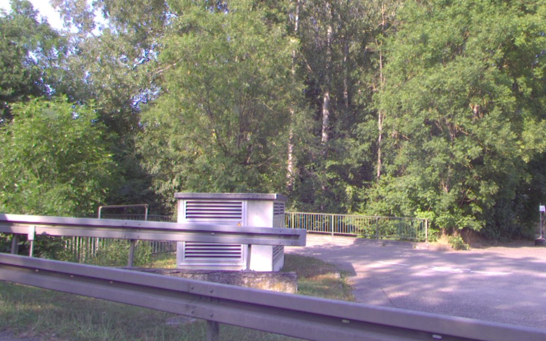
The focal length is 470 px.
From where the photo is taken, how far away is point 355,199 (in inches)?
1177

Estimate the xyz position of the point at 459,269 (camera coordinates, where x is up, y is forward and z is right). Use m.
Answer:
(-2.90, 13.59, 5.65)

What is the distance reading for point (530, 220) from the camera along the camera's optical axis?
29.3 meters

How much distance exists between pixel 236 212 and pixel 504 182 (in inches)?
557

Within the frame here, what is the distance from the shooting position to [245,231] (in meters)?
8.42

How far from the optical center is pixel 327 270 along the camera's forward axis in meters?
12.1

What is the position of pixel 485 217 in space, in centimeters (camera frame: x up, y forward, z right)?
(-219, 2150, 1026)

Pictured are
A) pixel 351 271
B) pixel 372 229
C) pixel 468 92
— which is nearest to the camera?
pixel 351 271

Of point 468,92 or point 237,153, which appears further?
point 468,92

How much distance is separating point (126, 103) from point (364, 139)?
1723cm

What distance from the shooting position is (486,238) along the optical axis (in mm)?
23745

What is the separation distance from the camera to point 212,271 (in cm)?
1012

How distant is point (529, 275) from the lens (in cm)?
1254

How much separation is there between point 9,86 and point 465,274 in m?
22.1

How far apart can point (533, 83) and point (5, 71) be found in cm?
2384

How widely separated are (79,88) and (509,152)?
96.2 ft

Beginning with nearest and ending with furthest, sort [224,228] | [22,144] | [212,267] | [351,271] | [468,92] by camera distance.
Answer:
[224,228], [212,267], [351,271], [22,144], [468,92]

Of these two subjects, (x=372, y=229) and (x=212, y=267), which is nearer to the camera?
(x=212, y=267)

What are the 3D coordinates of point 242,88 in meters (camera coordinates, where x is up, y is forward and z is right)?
(1.99, 12.24, -0.74)

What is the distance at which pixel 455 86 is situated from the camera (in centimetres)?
1707

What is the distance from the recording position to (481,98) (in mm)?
19632

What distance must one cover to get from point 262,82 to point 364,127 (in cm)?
1929

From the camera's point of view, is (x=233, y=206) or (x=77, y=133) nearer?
(x=233, y=206)
